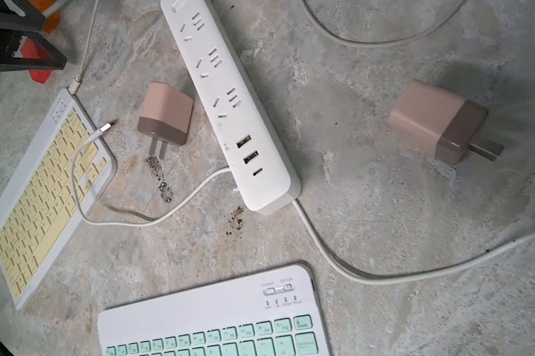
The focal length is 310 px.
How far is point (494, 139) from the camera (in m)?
0.192
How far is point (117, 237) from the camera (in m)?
0.336
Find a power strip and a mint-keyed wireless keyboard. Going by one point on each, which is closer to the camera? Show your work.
Power strip: at (267, 181), depth ≈ 23.3 cm
Mint-keyed wireless keyboard: at (239, 333), depth ≈ 26.1 cm
Compare the depths: 23.3 < 26.1
Answer: power strip
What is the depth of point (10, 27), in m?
0.309
